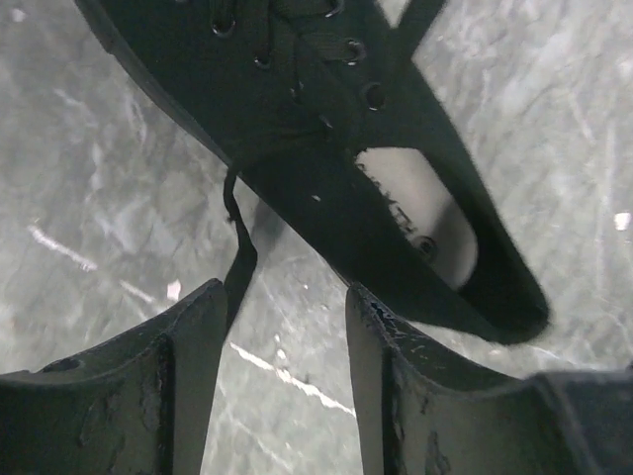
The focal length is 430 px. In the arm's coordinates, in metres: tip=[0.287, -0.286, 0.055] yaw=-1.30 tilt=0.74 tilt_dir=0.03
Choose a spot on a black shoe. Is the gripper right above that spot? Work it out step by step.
Black shoe: pixel (284, 78)
Spot straight below the gripper: (267, 260)
Offset right in the image ≈ -0.002 m
Offset up in the image ≈ 0.069 m
Image right, in the arm's axes = (cos(yaw), sin(yaw)) = (cos(-1.30), sin(-1.30)) = (0.267, -0.964)
Image up, in the arm's axes = (-sin(yaw), cos(yaw)) = (0.964, 0.267)
Move = offset right × image right + offset up × image up = -0.002 × (0.267, -0.964) + 0.069 × (0.964, 0.267) = (0.066, 0.020) m
Target = tip + move = (0.287, -0.286) + (0.066, 0.020) = (0.353, -0.266) m
Distance to move = √(0.066² + 0.020²) = 0.069 m
Lined up (within 0.02 m)? 0.069 ≥ 0.02, so no
